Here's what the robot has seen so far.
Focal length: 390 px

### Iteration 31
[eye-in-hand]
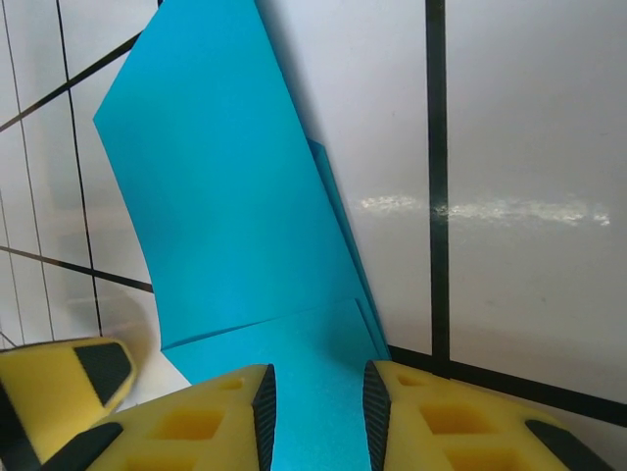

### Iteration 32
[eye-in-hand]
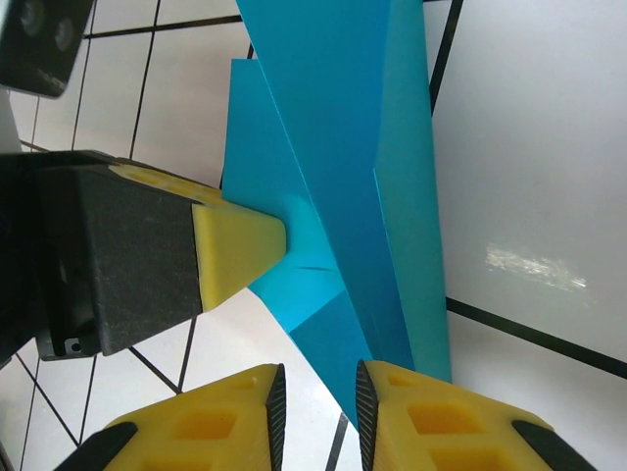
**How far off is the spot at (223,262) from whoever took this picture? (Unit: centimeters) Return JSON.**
{"value_cm": 12}

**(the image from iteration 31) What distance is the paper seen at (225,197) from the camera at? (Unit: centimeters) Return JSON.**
{"value_cm": 12}

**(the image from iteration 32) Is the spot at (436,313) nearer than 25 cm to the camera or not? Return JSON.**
{"value": true}

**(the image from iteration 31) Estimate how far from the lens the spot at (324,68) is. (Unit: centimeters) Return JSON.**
{"value_cm": 9}

